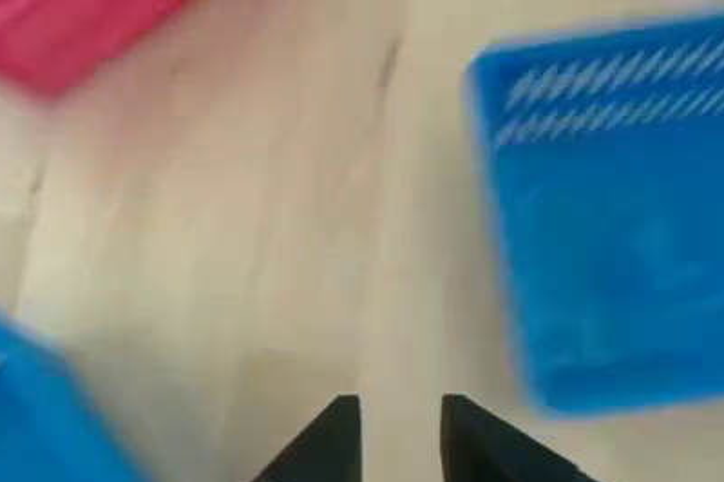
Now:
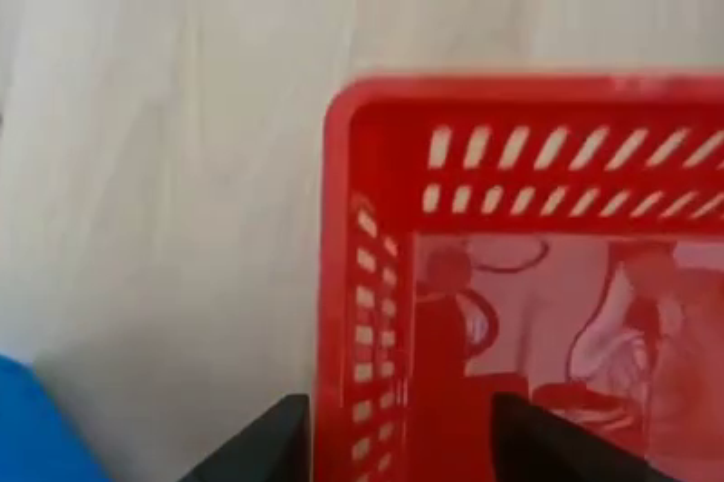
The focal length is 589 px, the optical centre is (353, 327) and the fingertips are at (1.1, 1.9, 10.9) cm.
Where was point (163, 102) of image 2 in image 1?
[149, 176]
